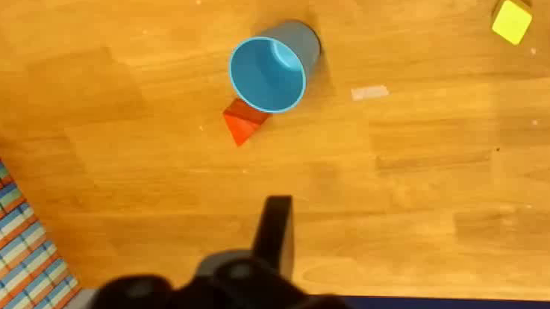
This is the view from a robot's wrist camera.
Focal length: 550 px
Question: To get the yellow cube located at (512, 16) more centred, should the arm rotate the camera a bit left?
Answer: no

Question: If the image is split into two equal columns numbered 0 and 1 from the left, which holds the yellow cube located at (512, 16), column 0 or column 1?
Answer: column 1

Question: Which one would leave more free room on a small plate if set down on it, the yellow cube located at (512, 16) or the cup located at (273, 59)?
Answer: the yellow cube

Question: After setting the jaws for the cup located at (273, 59) and then reaching for the yellow cube located at (512, 16), is the jaw gap too wide or too narrow?
Answer: too wide

